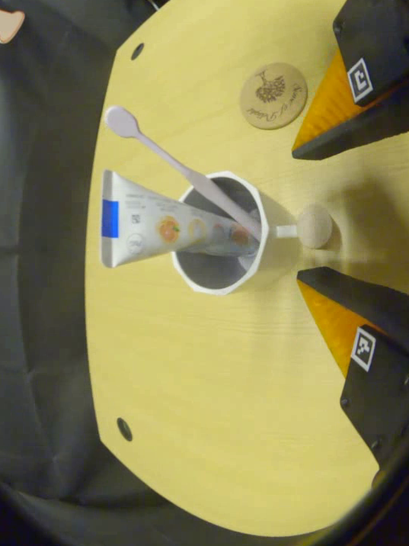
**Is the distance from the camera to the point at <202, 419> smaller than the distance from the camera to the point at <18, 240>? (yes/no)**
yes

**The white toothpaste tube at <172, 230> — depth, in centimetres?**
14.7 cm

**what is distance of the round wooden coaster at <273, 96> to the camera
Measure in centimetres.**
23.0 cm

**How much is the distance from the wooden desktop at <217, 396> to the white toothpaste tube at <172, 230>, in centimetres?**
23.8 cm

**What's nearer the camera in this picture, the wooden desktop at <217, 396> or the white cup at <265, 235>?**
the white cup

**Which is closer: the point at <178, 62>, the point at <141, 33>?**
the point at <178, 62>

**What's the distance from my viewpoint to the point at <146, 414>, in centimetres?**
38.6 cm

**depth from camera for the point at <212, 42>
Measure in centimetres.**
28.4 cm

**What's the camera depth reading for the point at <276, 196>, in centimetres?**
24.2 cm

